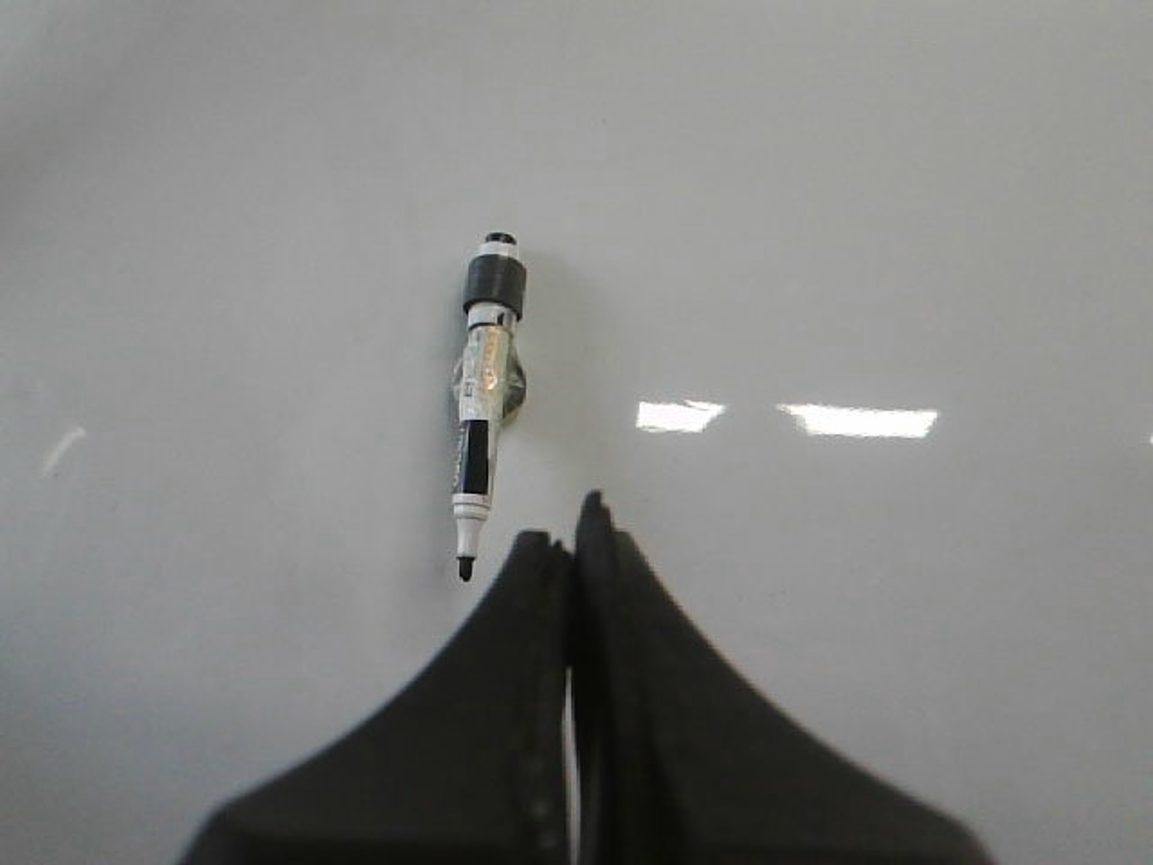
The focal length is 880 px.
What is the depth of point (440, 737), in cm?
7.1
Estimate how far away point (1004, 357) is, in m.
0.364
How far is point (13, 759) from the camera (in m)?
0.353
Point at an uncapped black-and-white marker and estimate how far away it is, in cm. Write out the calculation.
Location: (481, 404)
Endpoints: (487, 518), (492, 233)
Size in pixels = sqrt((492 - 487)**2 + (518 - 233)**2) = 285 px
Actual size ~ 11.5 cm
Distance = focal length * actual size / size in pixels = 880 * 11.5 / 285 = 35.5 cm
